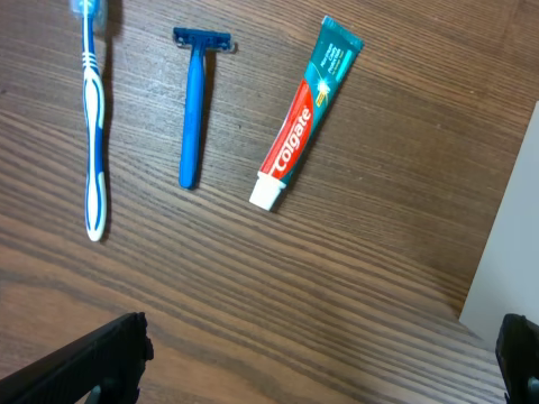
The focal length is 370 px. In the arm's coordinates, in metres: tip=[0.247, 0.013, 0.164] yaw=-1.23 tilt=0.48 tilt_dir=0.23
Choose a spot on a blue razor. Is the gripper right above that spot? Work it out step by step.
Blue razor: pixel (206, 40)
Spot straight below the gripper: (309, 252)
Error right in the picture: about -0.075 m
Error up in the picture: about 0.150 m
Picture right, in the arm's axes = (cos(yaw), sin(yaw)) = (cos(-1.23), sin(-1.23)) = (0.334, -0.942)
Picture up, in the arm's axes = (-sin(yaw), cos(yaw)) = (0.942, 0.334)
Move = error right * picture right + error up * picture up = -0.075 * (0.334, -0.942) + 0.150 * (0.942, 0.334) = (0.116, 0.121) m
Target = tip + move = (0.247, 0.013) + (0.116, 0.121) = (0.363, 0.134) m
Distance to move = sqrt(0.116^2 + 0.121^2) = 0.168 m
Lined up (within 0.02 m)? 0.168 >= 0.02, so no
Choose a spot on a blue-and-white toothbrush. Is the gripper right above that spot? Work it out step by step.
Blue-and-white toothbrush: pixel (96, 207)
Spot straight below the gripper: (309, 252)
Error right in the picture: about -0.152 m
Error up in the picture: about 0.032 m
Picture right, in the arm's axes = (cos(yaw), sin(yaw)) = (cos(-1.23), sin(-1.23)) = (0.334, -0.942)
Picture up, in the arm's axes = (-sin(yaw), cos(yaw)) = (0.942, 0.334)
Move = error right * picture right + error up * picture up = -0.152 * (0.334, -0.942) + 0.032 * (0.942, 0.334) = (-0.021, 0.154) m
Target = tip + move = (0.247, 0.013) + (-0.021, 0.154) = (0.226, 0.167) m
Distance to move = sqrt((-0.021)^2 + 0.154^2) = 0.155 m
Lined up (within 0.02 m)? 0.155 >= 0.02, so no
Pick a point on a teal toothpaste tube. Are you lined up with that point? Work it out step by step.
Teal toothpaste tube: pixel (338, 46)
Spot straight below the gripper: (309, 252)
Error right in the picture: about 0.019 m
Error up in the picture: about 0.149 m
Picture right, in the arm's axes = (cos(yaw), sin(yaw)) = (cos(-1.23), sin(-1.23)) = (0.334, -0.942)
Picture up, in the arm's axes = (-sin(yaw), cos(yaw)) = (0.942, 0.334)
Move = error right * picture right + error up * picture up = 0.019 * (0.334, -0.942) + 0.149 * (0.942, 0.334) = (0.147, 0.032) m
Target = tip + move = (0.247, 0.013) + (0.147, 0.032) = (0.394, 0.045) m
Distance to move = sqrt(0.147^2 + 0.032^2) = 0.150 m
Lined up (within 0.02 m)? 0.150 >= 0.02, so no
